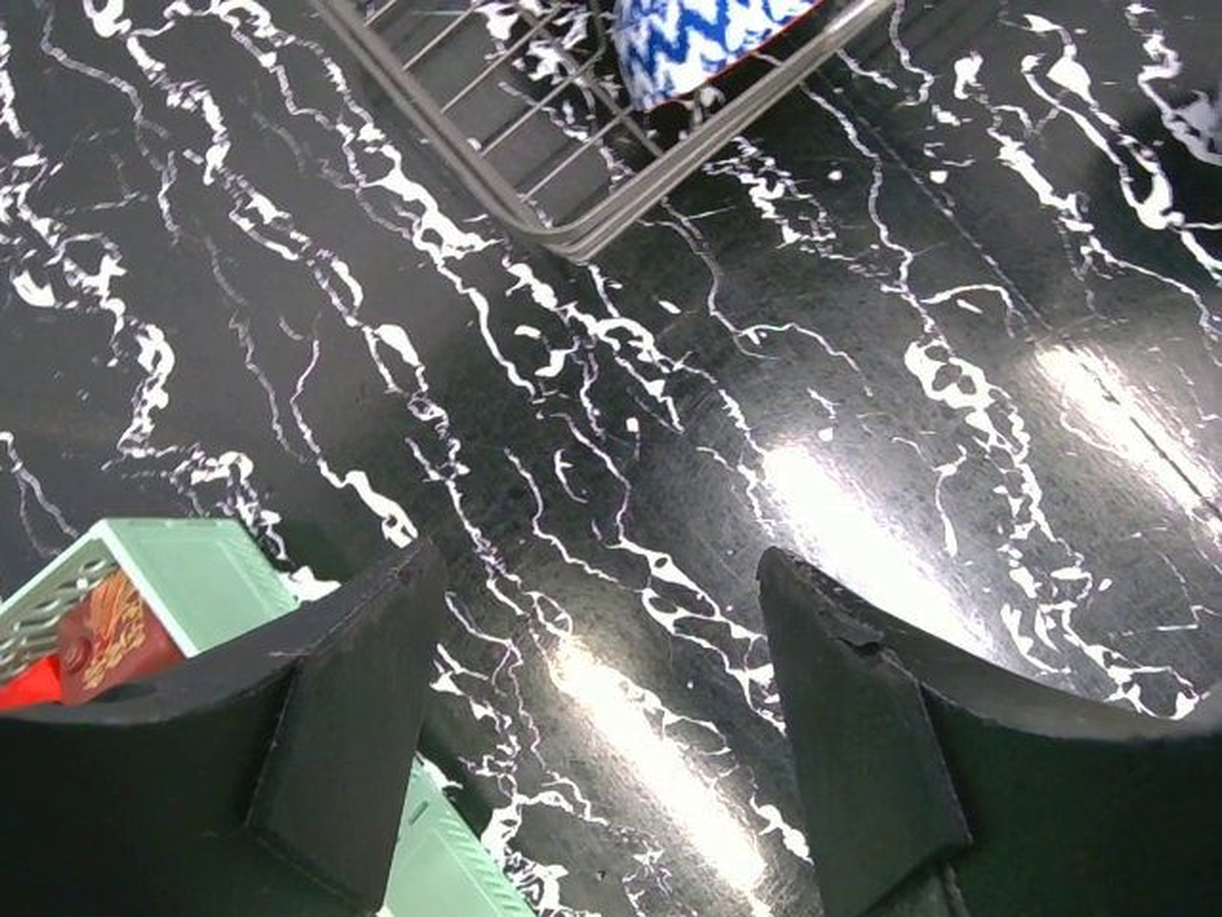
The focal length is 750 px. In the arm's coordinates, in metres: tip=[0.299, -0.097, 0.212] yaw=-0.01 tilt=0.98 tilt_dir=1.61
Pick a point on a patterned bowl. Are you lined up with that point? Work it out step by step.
Patterned bowl: pixel (673, 42)
Spot straight below the gripper: (637, 555)
Offset right in the picture ≈ 0.014 m
Offset up in the picture ≈ 0.190 m
Picture right, in the arm's axes = (cos(yaw), sin(yaw)) = (cos(-0.01), sin(-0.01)) = (1.000, -0.010)
Picture up, in the arm's axes = (-sin(yaw), cos(yaw)) = (0.010, 1.000)
Move = offset right · picture right + offset up · picture up = 0.014 · (1.000, -0.010) + 0.190 · (0.010, 1.000) = (0.016, 0.190) m
Target = tip + move = (0.299, -0.097) + (0.016, 0.190) = (0.315, 0.093) m
Length of the move = √(0.016² + 0.190²) = 0.191 m
Lined up (within 0.02 m)? 0.191 ≥ 0.02, so no
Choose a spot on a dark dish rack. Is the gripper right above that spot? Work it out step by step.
Dark dish rack: pixel (506, 85)
Spot straight below the gripper: (637, 555)
Offset right in the picture ≈ -0.068 m
Offset up in the picture ≈ 0.233 m
Picture right, in the arm's axes = (cos(yaw), sin(yaw)) = (cos(-0.01), sin(-0.01)) = (1.000, -0.010)
Picture up, in the arm's axes = (-sin(yaw), cos(yaw)) = (0.010, 1.000)
Move = offset right · picture right + offset up · picture up = -0.068 · (1.000, -0.010) + 0.233 · (0.010, 1.000) = (-0.066, 0.234) m
Target = tip + move = (0.299, -0.097) + (-0.066, 0.234) = (0.233, 0.137) m
Length of the move = √((-0.066)² + 0.234²) = 0.243 m
Lined up (within 0.02 m)? 0.243 ≥ 0.02, so no
